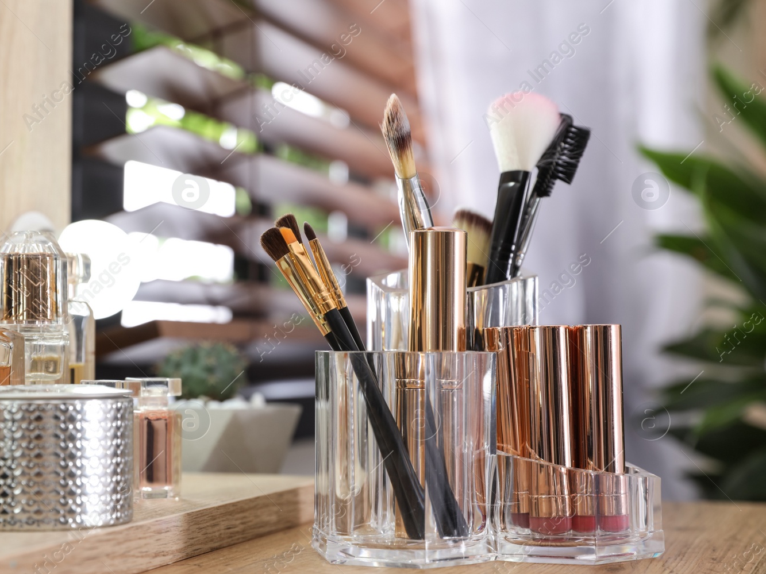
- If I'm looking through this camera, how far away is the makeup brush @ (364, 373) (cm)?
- ~56.5 cm
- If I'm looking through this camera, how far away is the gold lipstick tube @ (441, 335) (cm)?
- ~57.3 cm
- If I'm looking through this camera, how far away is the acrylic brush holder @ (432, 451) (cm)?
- ~56.0 cm
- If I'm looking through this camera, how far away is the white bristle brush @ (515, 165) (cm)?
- ~63.0 cm
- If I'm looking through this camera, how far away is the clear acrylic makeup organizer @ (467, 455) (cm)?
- ~56.6 cm
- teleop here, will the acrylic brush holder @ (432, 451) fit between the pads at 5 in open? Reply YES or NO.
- YES
